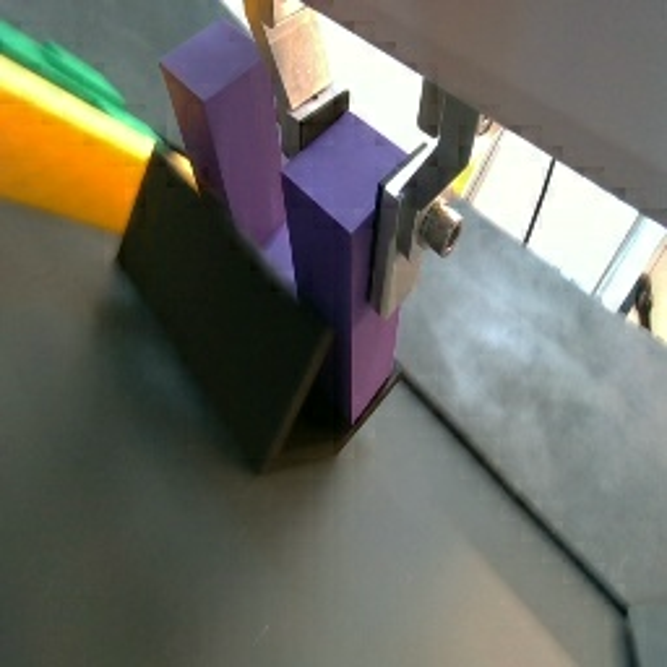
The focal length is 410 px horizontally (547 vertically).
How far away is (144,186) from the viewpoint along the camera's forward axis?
0.627 feet

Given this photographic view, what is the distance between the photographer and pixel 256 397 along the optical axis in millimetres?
149

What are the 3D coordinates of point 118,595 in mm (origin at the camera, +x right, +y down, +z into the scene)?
(-45, 42, 88)

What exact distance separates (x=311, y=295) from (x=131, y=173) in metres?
0.13

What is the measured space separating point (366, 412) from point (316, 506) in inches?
2.11

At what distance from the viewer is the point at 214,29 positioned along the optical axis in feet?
0.51

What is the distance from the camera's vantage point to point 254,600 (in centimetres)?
10.8

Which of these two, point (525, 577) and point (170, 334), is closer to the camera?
point (170, 334)

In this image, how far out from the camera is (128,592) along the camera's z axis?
90mm

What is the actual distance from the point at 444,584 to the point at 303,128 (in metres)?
0.14

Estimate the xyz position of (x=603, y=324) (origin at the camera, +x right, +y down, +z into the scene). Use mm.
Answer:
(265, -9, 386)

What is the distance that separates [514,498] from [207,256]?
271mm

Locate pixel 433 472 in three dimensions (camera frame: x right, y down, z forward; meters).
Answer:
(0.067, 0.064, 0.254)

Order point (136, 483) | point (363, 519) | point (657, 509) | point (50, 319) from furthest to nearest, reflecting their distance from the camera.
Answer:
point (657, 509) > point (363, 519) > point (50, 319) > point (136, 483)

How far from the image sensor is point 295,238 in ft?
0.45

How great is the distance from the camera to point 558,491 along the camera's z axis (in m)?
0.31

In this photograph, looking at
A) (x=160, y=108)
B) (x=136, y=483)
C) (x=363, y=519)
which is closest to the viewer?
(x=136, y=483)

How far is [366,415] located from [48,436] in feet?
0.43

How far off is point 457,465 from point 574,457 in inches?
4.32

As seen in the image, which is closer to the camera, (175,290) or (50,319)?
(50,319)

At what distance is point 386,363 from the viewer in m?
0.19

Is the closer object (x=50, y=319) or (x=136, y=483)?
(x=136, y=483)

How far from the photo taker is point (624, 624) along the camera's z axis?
0.27 m
